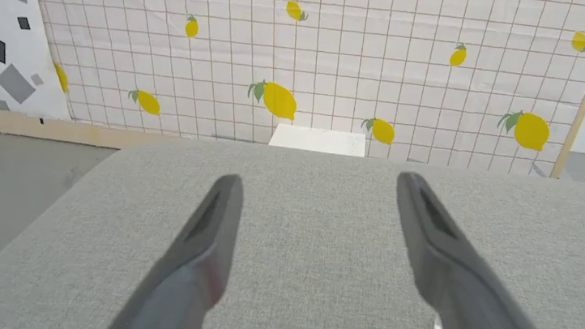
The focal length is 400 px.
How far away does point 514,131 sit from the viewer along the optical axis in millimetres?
897

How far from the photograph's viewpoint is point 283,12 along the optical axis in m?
0.850

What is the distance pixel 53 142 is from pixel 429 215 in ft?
4.157

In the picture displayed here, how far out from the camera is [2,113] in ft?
3.668

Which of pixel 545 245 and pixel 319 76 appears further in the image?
pixel 319 76

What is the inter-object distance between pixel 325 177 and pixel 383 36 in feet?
1.780

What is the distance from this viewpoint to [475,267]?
91mm

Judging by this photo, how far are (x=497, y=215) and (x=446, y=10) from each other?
0.578m

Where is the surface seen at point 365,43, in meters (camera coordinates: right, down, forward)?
(0.156, -0.264, 0.856)

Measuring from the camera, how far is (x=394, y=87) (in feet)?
2.930

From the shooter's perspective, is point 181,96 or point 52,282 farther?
point 181,96

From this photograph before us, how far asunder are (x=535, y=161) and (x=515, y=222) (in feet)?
2.248

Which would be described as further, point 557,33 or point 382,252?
point 557,33

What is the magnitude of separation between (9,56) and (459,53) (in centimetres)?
109.1

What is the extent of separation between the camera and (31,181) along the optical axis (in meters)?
0.997

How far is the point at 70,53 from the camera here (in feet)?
3.219

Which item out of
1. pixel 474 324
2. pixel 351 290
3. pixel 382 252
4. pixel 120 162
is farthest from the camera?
pixel 120 162

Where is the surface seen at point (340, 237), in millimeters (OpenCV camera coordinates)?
(38, 59, 327)

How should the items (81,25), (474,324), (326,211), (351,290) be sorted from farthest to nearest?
1. (81,25)
2. (326,211)
3. (351,290)
4. (474,324)

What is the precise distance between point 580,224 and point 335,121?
0.649 metres

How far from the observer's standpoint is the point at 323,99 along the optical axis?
0.939m

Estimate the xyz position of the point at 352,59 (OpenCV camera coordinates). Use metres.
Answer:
(0.129, -0.234, 0.878)

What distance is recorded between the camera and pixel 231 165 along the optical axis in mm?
426
